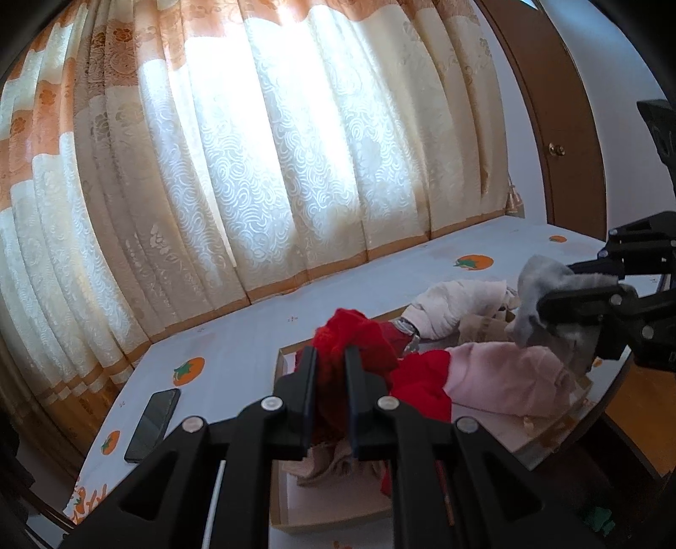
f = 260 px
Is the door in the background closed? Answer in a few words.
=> Yes, it looks closed.
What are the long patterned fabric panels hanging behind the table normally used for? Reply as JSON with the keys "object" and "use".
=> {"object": "curtains", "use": "covering a window to block light and give privacy"}
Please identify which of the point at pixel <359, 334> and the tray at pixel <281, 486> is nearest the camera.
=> The point at pixel <359, 334>.
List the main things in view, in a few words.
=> Curtains, table, phone, shallow box, bunched fabric items, door, black grippers
